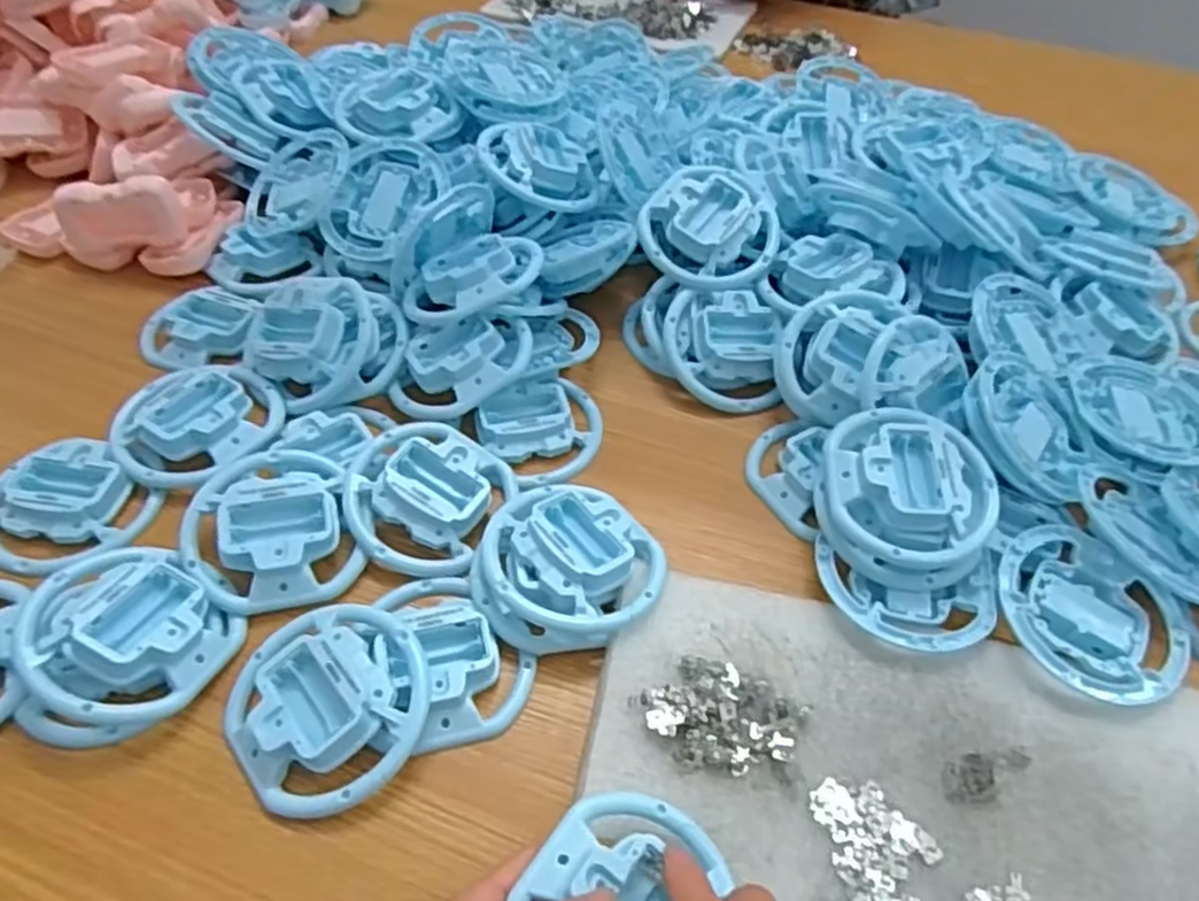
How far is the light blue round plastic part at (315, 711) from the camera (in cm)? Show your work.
Edge pixels: (327, 606), (327, 818)
Physical size ≈ 10.7 cm
Size in pixels = 818 - 606 = 212 px
Focal length ≈ 830 px
Distance from the camera = focal length · physical size / size in pixels = 830 · 10.7 / 212 = 41.9 cm
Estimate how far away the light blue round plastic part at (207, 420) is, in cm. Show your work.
Edge pixels: (121, 466), (267, 380)
Physical size ≈ 10.9 cm
Size in pixels = √((267 - 121)² + (466 - 380)²) = 169 px
Distance from the camera = focal length · physical size / size in pixels = 830 · 10.9 / 169 = 53.5 cm
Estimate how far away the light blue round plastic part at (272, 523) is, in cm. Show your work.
Edge pixels: (178, 549), (362, 550)
Physical size ≈ 10.7 cm
Size in pixels = √((362 - 178)² + (550 - 549)²) = 184 px
Distance from the camera = focal length · physical size / size in pixels = 830 · 10.7 / 184 = 48.3 cm
